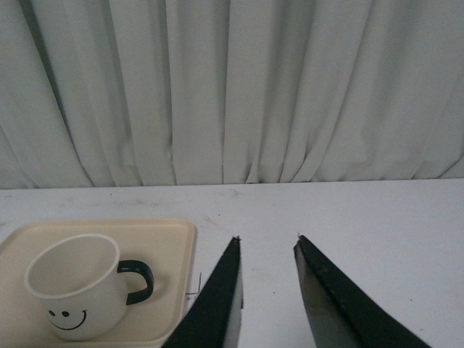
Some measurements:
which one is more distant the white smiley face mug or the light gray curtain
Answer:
light gray curtain
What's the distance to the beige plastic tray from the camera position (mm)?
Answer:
463
